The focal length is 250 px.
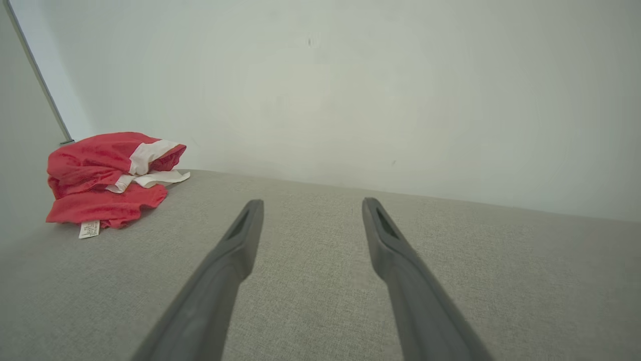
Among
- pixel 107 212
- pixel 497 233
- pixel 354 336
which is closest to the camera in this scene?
pixel 354 336

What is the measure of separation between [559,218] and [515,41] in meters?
0.287

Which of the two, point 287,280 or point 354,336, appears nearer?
point 354,336

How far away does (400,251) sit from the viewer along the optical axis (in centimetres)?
8.1

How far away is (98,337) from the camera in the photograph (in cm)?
21.0

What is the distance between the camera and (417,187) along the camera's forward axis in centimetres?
54.5

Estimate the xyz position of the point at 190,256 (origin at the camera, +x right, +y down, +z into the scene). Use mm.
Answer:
(-153, 67, 284)

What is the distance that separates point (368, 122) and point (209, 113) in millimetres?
446

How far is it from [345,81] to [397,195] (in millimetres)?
271

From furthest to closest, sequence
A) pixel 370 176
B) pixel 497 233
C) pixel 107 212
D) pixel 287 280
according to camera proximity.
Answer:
pixel 370 176, pixel 107 212, pixel 497 233, pixel 287 280

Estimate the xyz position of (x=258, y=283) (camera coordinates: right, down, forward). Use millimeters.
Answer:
(-62, 84, 244)

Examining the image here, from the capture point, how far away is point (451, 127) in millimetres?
469

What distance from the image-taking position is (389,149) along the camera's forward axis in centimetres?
53.2

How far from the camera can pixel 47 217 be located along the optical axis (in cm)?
36.3

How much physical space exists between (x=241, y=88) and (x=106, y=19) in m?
0.495

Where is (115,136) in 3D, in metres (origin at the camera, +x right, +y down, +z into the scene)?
(-0.373, -0.115, 0.434)

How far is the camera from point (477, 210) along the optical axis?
1.123ft

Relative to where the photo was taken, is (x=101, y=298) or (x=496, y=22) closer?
(x=101, y=298)

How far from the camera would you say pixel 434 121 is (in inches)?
18.69

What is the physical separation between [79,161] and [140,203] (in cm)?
13.5

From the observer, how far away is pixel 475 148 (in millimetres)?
467

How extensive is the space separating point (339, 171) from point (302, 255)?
0.361 metres

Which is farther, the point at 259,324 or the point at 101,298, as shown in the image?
the point at 101,298
